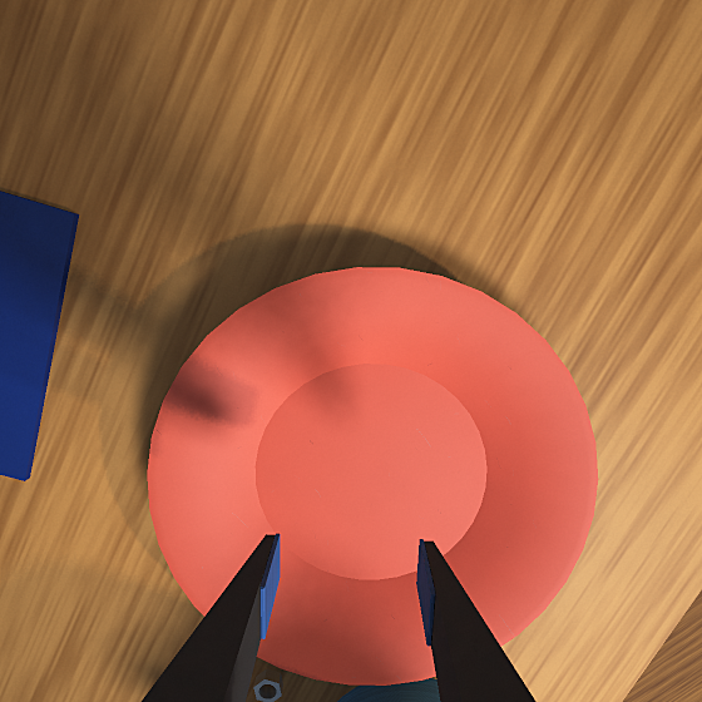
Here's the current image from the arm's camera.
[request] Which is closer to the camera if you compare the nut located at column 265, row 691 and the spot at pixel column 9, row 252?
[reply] The spot at pixel column 9, row 252
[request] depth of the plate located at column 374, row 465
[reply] 16.6 cm
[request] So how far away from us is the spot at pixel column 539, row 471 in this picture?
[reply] 15.8 cm
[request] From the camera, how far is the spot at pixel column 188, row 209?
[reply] 15.3 cm
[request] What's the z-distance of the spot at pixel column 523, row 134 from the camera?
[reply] 15.0 cm
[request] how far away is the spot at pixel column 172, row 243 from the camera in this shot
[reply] 15.5 cm
